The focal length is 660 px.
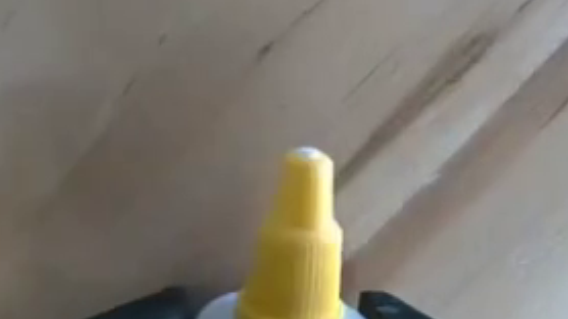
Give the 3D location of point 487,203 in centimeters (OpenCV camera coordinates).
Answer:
(3.2, 0.7, 10.7)

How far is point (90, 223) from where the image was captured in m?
0.092

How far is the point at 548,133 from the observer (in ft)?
0.349

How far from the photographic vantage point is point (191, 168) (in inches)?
3.69

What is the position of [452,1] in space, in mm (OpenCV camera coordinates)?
(23, -22, 97)

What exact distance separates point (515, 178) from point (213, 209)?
48 mm

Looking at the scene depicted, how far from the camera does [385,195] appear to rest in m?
0.102

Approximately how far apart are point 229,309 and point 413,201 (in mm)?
33

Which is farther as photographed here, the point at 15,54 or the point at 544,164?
the point at 544,164

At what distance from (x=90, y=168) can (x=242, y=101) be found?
0.023 m

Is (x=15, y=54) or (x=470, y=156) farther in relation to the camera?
(x=470, y=156)

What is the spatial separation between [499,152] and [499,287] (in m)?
0.024

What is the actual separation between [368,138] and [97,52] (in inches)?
1.60

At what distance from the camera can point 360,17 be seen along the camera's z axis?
94 millimetres

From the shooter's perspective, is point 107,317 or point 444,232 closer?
point 107,317

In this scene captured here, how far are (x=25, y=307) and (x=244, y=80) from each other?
0.151 feet

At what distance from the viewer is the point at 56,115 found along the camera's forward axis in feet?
0.286

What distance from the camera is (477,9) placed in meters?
0.098

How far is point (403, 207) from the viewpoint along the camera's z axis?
104 millimetres

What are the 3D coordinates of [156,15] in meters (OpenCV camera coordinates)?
(-0.017, -0.019, 0.087)

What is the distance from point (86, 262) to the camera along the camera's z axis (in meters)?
0.094
